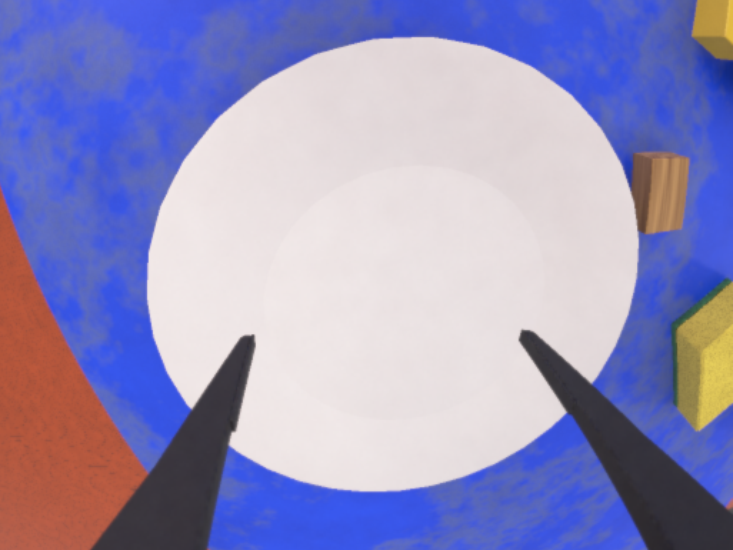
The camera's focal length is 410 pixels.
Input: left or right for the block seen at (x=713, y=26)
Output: right
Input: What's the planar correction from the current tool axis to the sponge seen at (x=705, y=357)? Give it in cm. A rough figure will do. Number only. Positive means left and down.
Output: [-23, 6]
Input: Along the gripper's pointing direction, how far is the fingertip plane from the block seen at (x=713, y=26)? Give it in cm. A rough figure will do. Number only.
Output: 6
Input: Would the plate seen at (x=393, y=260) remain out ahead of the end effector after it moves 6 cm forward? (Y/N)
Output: Y
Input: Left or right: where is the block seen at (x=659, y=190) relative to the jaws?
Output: right
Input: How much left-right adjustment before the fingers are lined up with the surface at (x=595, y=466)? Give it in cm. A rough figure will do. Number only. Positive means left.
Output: -22
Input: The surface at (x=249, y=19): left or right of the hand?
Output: left
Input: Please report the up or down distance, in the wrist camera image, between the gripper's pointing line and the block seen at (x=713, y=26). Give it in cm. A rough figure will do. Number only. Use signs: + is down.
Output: -14
